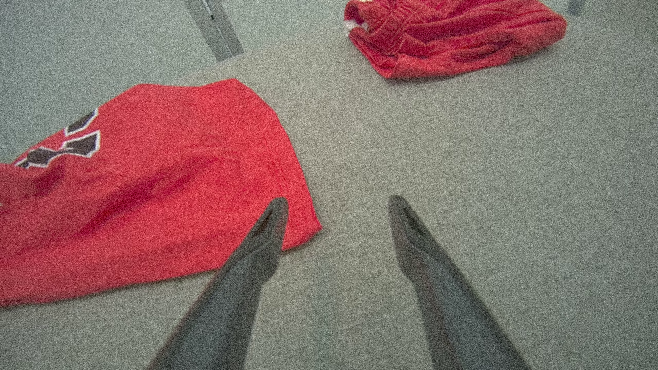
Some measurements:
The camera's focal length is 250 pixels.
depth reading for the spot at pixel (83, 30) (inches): 19.7
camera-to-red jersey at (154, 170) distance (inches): 6.3
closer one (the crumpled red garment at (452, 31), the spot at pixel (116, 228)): spot at pixel (116, 228)
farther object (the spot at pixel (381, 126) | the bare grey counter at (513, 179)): spot at pixel (381, 126)
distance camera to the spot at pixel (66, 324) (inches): 5.7
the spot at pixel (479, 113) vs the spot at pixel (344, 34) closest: spot at pixel (479, 113)
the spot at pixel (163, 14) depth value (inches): 20.4
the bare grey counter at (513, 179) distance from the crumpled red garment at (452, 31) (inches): 5.4
